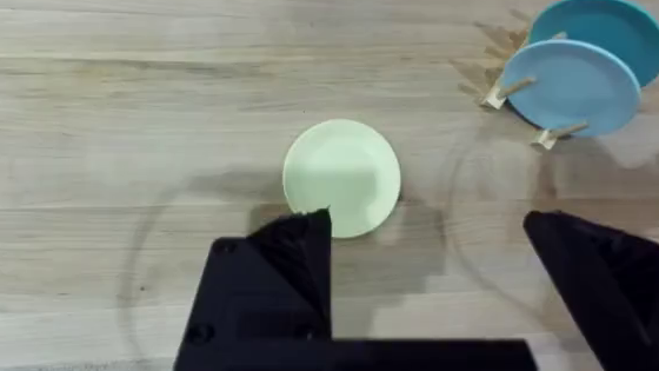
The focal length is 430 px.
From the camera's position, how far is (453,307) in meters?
0.429

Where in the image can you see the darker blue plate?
[600,38]

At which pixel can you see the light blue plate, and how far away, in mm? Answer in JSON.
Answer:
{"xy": [572, 87], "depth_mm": 381}

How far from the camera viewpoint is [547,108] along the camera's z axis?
1.365 ft

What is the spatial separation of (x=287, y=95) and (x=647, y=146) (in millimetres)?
395

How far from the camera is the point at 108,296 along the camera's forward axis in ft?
1.280

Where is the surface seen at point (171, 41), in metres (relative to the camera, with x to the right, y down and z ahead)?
(-0.152, -0.137, 0.413)

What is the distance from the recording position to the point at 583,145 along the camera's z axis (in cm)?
45.9

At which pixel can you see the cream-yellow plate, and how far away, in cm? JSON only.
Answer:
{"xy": [341, 178], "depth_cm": 42.2}

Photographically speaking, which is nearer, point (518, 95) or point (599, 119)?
point (599, 119)

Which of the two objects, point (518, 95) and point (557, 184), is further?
point (557, 184)

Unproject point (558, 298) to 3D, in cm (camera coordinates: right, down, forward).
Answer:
(23.8, 11.7, 44.3)

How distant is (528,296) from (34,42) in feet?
1.765

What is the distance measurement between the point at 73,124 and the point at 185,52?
0.400ft

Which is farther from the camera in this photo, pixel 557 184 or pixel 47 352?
pixel 557 184

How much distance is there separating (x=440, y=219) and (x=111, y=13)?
376 mm

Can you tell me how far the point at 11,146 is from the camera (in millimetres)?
389

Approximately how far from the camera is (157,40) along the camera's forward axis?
16.18 inches

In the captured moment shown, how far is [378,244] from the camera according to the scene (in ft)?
1.392

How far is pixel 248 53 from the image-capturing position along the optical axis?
42.1 cm
